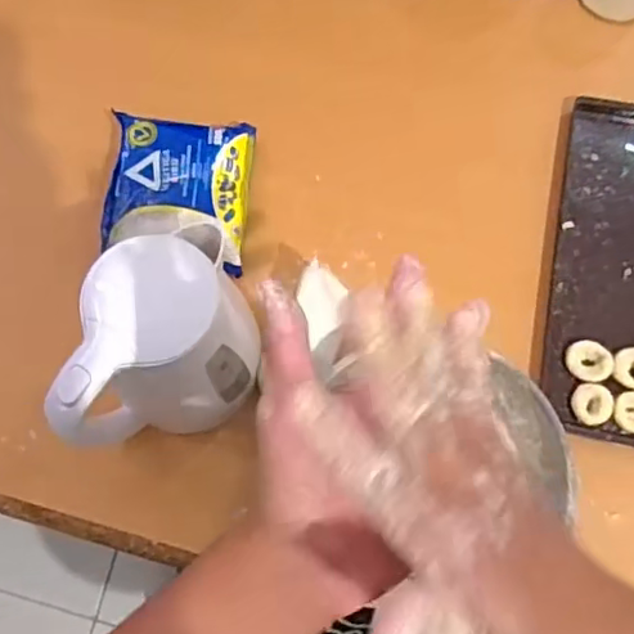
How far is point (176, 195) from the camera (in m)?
0.719
